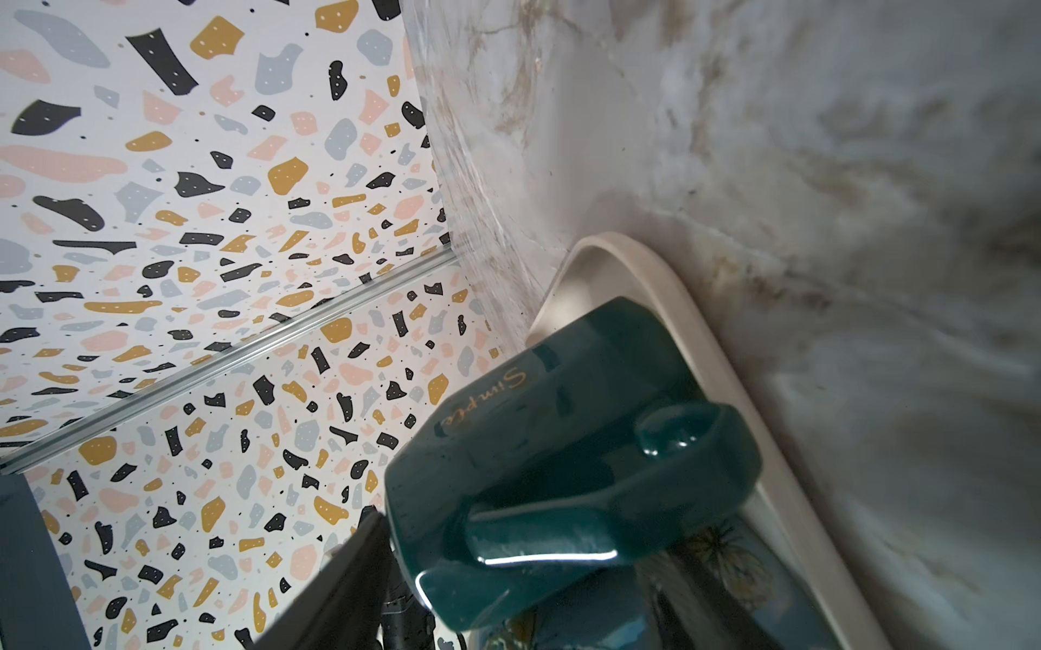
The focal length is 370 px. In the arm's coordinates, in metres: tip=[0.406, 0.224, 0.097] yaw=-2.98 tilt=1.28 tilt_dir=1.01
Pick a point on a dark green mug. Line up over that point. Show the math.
Dark green mug: pixel (580, 459)
Where the gripper would land: (509, 529)
Offset right in the picture ≈ -0.006 m, after correcting for the viewing angle (in raw pixels, the point is right of the landing spot)
Offset up in the picture ≈ -0.006 m, after correcting for the viewing angle (in raw pixels, the point is above the landing spot)
Picture right, in the arm's axes = (cos(yaw), sin(yaw)) = (cos(-2.98), sin(-2.98)) = (-0.987, -0.161)
Picture up, in the arm's axes = (-sin(yaw), cos(yaw)) = (0.161, -0.987)
Move = offset right × picture right + offset up × picture up = -0.006 × (-0.987, -0.161) + (-0.006) × (0.161, -0.987) = (0.005, 0.007) m
Goal = tip + move = (0.406, 0.224) + (0.005, 0.007) = (0.411, 0.231) m
Length of the move = √(0.005² + 0.007²) = 0.009 m
Lined up to begin with (within 0.02 m)? 0.009 < 0.02, so yes
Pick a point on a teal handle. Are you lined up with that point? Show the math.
Teal handle: pixel (688, 483)
Where the gripper would land: (509, 529)
Offset right in the picture ≈ 0.005 m
Offset up in the picture ≈ 0.019 m
Picture right, in the arm's axes = (cos(yaw), sin(yaw)) = (cos(-2.98), sin(-2.98)) = (-0.987, -0.161)
Picture up, in the arm's axes = (-sin(yaw), cos(yaw)) = (0.161, -0.987)
Move = offset right × picture right + offset up × picture up = 0.005 × (-0.987, -0.161) + 0.019 × (0.161, -0.987) = (-0.002, -0.020) m
Goal = tip + move = (0.406, 0.224) + (-0.002, -0.020) = (0.404, 0.204) m
Length of the move = √((-0.002)² + (-0.020)²) = 0.02010 m
Lined up (within 0.02 m)? 0.02010 ≥ 0.02, so no
